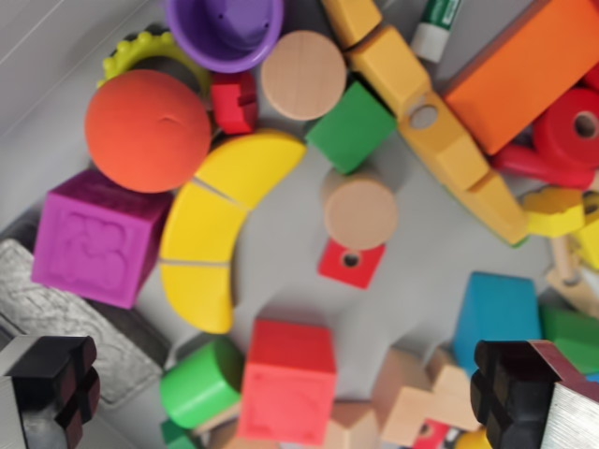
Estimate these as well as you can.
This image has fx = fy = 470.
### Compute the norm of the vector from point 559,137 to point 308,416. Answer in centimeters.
22.2 cm

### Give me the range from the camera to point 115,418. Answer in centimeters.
34.1 cm

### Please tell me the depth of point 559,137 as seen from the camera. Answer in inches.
10.6 in

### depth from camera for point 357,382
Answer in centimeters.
35.2 cm

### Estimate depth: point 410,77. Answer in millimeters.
235 mm

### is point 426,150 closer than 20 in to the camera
yep

